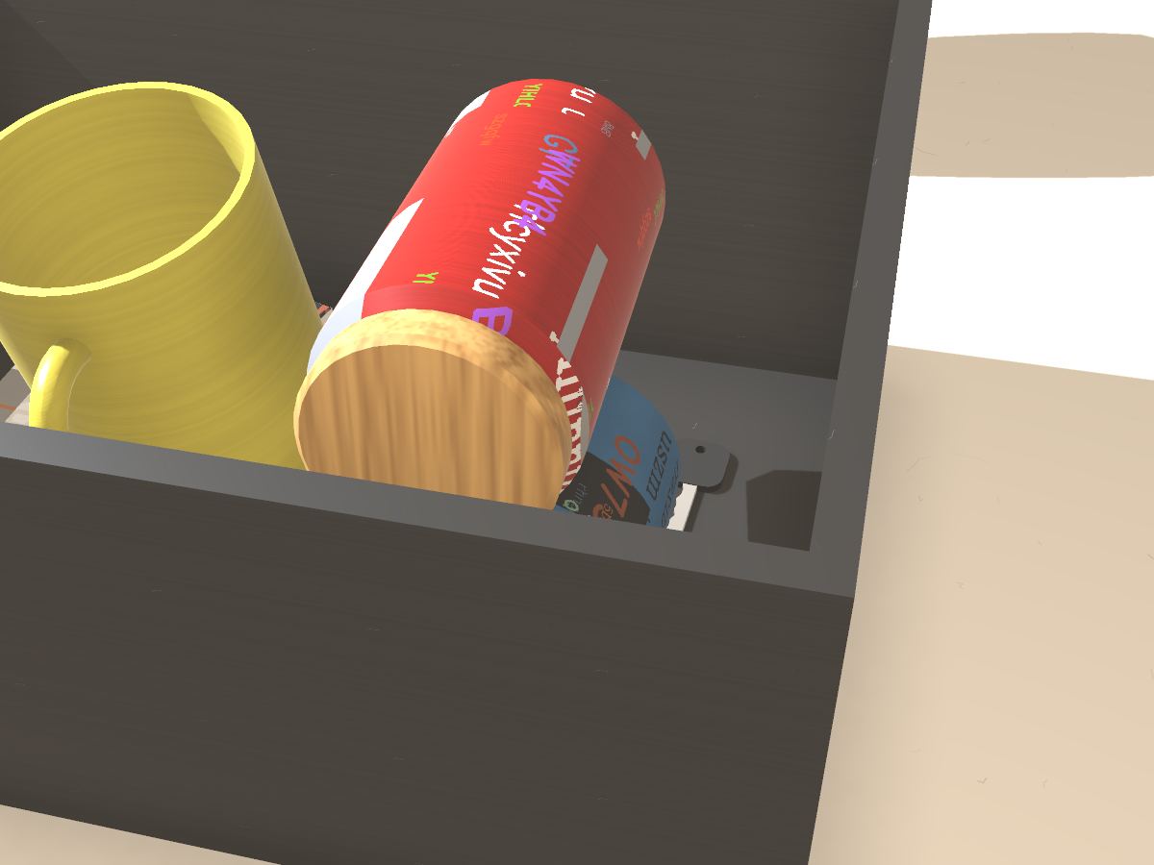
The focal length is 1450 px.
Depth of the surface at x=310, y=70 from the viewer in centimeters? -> Close to 54.0 centimeters.
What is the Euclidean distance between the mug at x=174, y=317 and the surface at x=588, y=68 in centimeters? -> Best guess: 18.9 centimeters.
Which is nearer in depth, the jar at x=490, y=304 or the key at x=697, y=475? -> The closer one is the jar.
